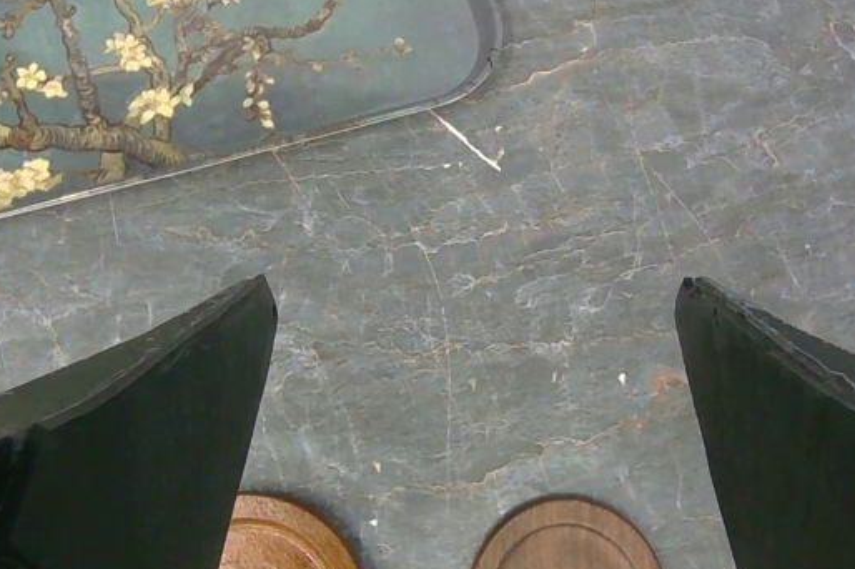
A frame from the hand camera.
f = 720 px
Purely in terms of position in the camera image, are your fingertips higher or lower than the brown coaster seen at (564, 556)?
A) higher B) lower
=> A
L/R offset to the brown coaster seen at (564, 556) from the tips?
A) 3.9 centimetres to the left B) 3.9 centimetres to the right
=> B
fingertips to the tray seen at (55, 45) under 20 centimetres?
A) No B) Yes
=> A
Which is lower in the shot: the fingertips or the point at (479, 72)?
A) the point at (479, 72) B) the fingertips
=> B
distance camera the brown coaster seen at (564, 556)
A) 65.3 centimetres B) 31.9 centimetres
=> B
